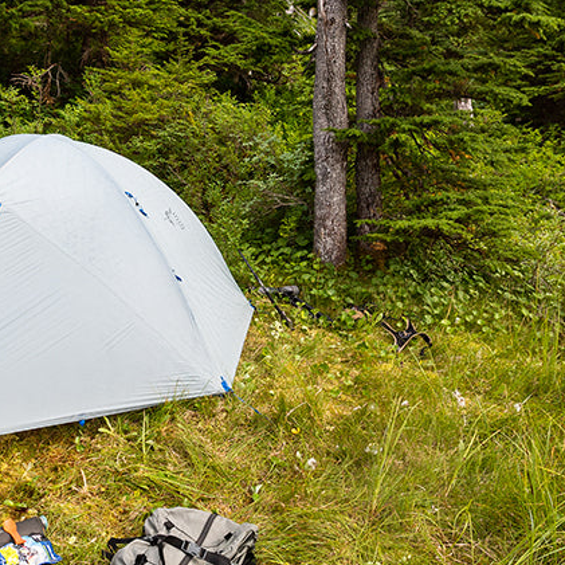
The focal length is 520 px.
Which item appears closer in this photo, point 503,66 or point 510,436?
point 510,436

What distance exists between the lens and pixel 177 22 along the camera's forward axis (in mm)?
11660

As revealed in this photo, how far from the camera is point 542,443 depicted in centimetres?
313

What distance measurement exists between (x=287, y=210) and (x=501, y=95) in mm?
2290

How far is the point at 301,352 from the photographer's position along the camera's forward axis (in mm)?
4250

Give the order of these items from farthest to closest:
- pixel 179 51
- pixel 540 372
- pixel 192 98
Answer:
pixel 179 51, pixel 192 98, pixel 540 372

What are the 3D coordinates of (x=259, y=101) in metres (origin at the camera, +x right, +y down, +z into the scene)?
(-0.58, -3.75, 11.06)

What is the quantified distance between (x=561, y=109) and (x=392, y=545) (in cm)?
1294

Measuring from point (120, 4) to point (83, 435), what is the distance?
1001 cm

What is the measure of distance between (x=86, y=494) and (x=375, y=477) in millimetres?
1569

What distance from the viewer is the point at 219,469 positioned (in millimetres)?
2993

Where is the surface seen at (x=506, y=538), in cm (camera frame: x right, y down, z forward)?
(104, 124, 269)

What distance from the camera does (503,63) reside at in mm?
4974

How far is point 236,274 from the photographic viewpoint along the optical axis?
549 centimetres

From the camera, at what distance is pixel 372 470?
2964mm

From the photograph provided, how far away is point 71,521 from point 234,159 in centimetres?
555

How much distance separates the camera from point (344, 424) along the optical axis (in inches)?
133

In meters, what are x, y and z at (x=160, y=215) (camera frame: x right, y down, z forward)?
(-0.98, -0.52, 4.01)

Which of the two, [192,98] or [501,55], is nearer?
[501,55]

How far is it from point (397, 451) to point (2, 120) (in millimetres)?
8973

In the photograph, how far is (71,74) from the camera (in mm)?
11154

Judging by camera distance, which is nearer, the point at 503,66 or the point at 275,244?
the point at 503,66

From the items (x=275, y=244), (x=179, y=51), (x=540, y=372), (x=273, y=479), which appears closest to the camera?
(x=273, y=479)
